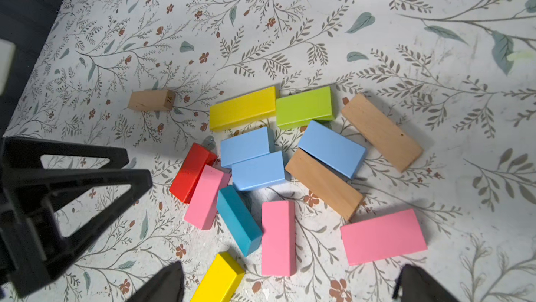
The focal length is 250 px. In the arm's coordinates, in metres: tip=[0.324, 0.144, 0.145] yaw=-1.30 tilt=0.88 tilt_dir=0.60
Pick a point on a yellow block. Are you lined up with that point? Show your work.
Yellow block: at (216, 291)
Spot straight below the gripper: (350, 258)
Gap right in the image ≈ -0.129 m
Gap up in the image ≈ -0.032 m
Image right, in the arm's axes = (cos(yaw), sin(yaw)) = (cos(-1.30), sin(-1.30)) = (0.267, -0.964)
Image up, in the arm's axes = (-sin(yaw), cos(yaw)) = (0.964, 0.267)
Move = gap right × image right + gap up × image up = -0.129 × (0.267, -0.964) + (-0.032) × (0.964, 0.267) = (-0.065, 0.116) m
Target = tip + move = (0.324, 0.144) + (-0.065, 0.116) = (0.259, 0.260) m
Length of the move = √((-0.065)² + 0.116²) = 0.133 m
Lined up (within 0.02 m)? 0.133 ≥ 0.02, so no
